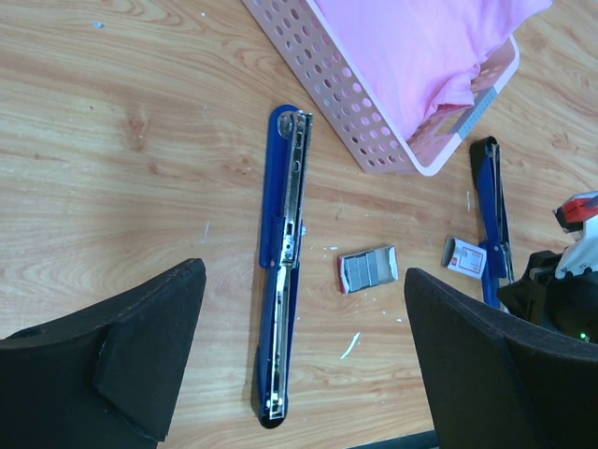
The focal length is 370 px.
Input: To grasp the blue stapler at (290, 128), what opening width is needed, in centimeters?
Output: 3.6 cm.
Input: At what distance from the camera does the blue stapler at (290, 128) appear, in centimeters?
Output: 33.0 cm.
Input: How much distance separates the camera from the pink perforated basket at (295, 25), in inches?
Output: 11.7 in.
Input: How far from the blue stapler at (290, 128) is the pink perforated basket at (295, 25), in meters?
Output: 0.083 m.
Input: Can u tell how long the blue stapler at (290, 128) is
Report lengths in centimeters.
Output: 29.0 cm.
